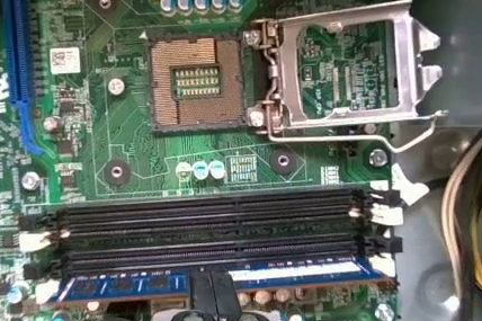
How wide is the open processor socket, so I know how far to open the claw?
about 0.039 meters

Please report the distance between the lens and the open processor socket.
about 0.199 meters

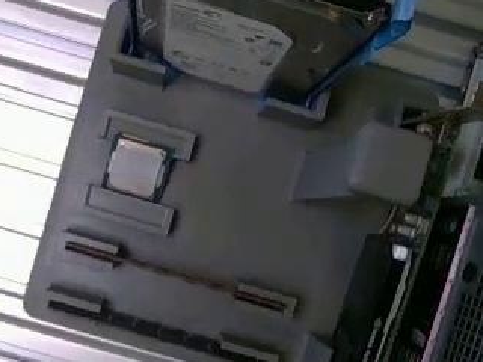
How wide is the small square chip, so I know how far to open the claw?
about 0.036 meters

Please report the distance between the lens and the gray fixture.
about 0.370 meters

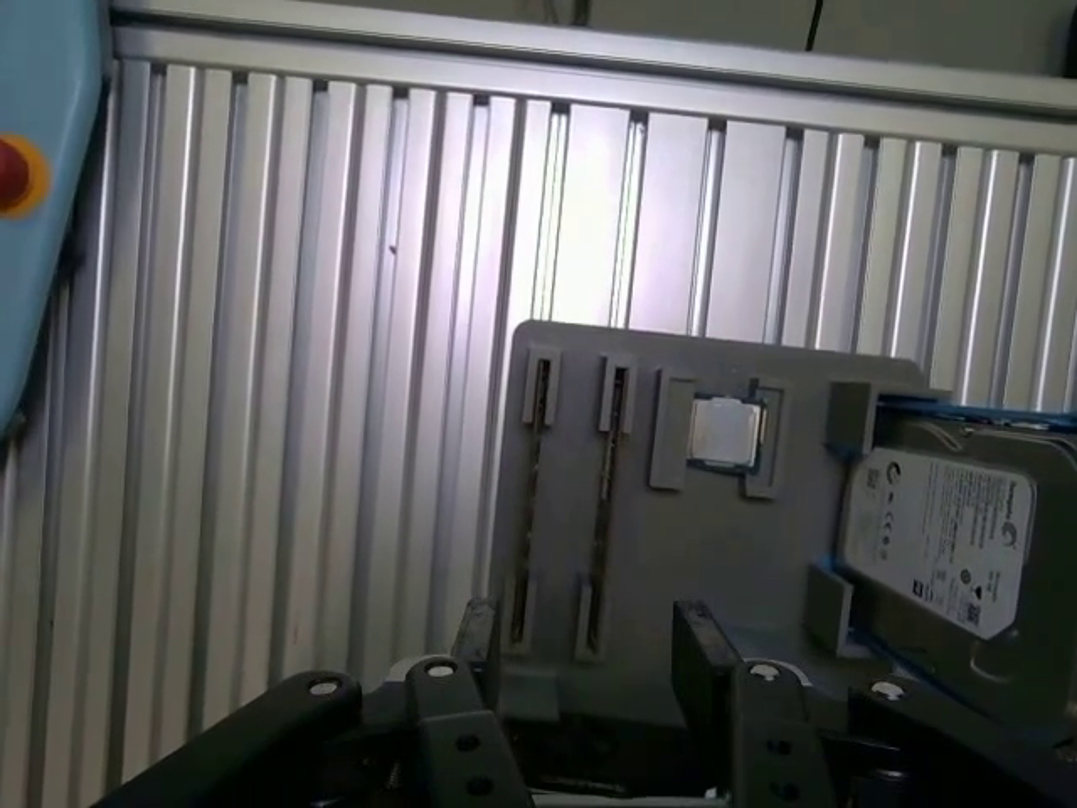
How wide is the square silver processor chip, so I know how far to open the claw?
about 0.032 meters

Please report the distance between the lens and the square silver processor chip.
about 0.321 meters

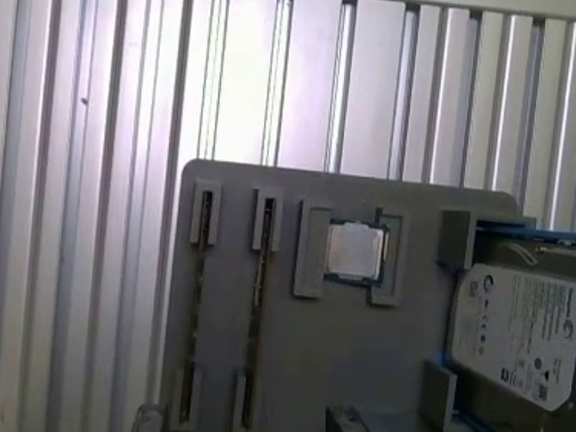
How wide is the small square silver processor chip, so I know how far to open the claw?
about 0.032 meters

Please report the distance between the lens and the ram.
about 0.366 meters

